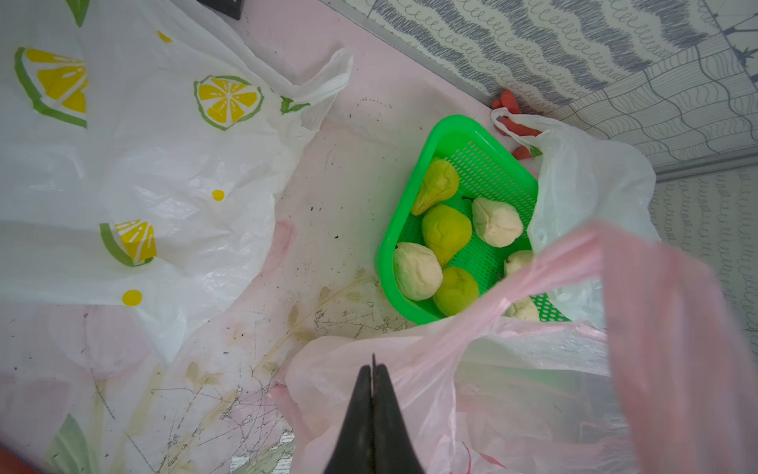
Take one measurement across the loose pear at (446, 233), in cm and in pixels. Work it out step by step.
Physical size ≈ 7.0 cm
Edge pixels: (426, 213), (461, 249)
Size in pixels = √((461 - 426)² + (249 - 213)²) = 50 px
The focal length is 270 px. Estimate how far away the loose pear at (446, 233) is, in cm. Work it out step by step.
Depth = focal length × physical size / size in pixels = 270 × 7.0 / 50 = 37.8 cm
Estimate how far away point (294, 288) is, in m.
0.338
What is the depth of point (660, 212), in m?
0.683
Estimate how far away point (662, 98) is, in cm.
47.9
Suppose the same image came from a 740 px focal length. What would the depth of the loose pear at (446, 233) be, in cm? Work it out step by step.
Depth = focal length × physical size / size in pixels = 740 × 7.0 / 50 = 103.6 cm
